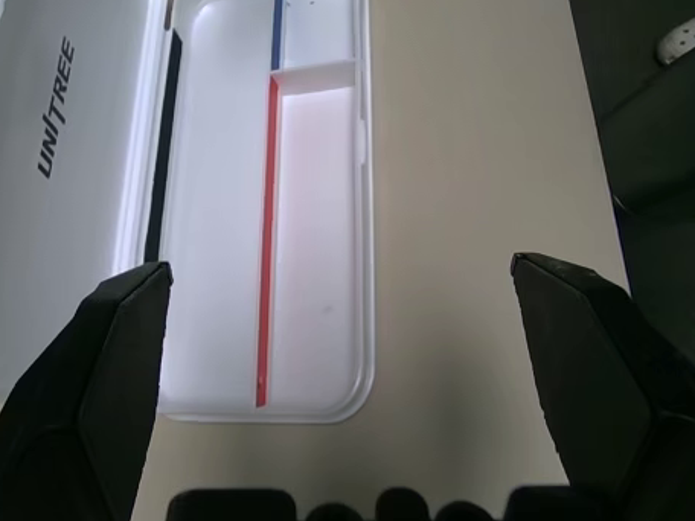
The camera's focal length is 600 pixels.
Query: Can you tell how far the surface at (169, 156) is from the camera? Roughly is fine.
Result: That's 24 centimetres.
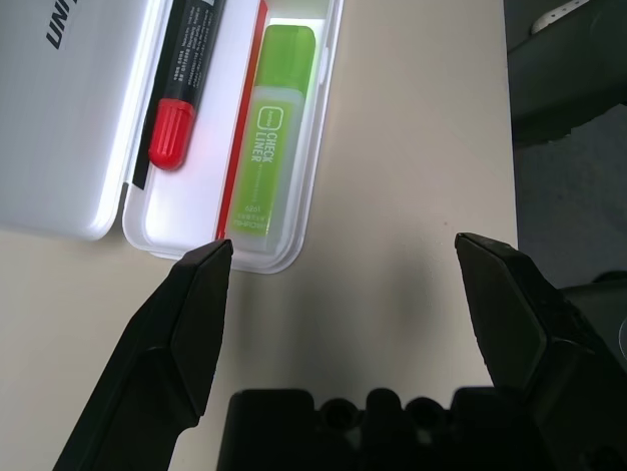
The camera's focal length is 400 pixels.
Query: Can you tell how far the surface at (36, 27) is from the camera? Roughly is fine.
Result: That's 14 centimetres.
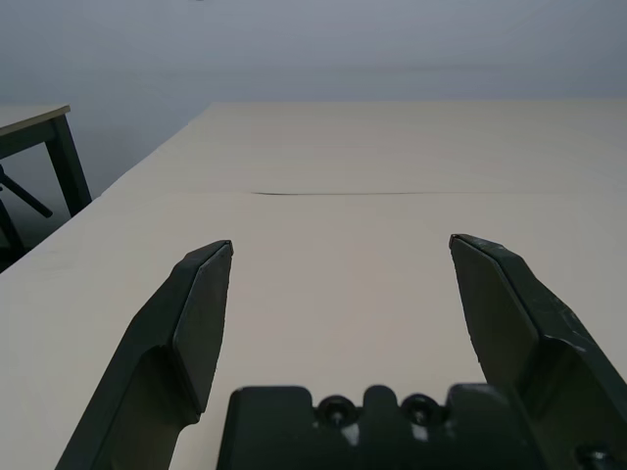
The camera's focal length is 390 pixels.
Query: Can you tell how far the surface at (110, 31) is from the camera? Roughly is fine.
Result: That's 88 centimetres.
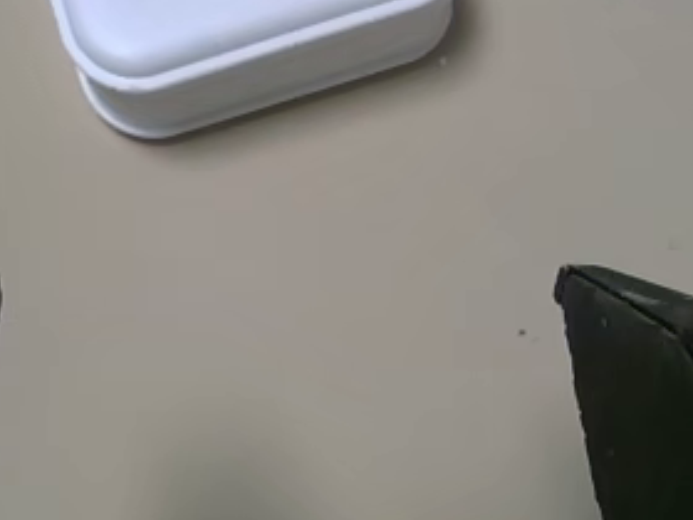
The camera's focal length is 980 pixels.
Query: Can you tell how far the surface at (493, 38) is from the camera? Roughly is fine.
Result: That's 22 centimetres.
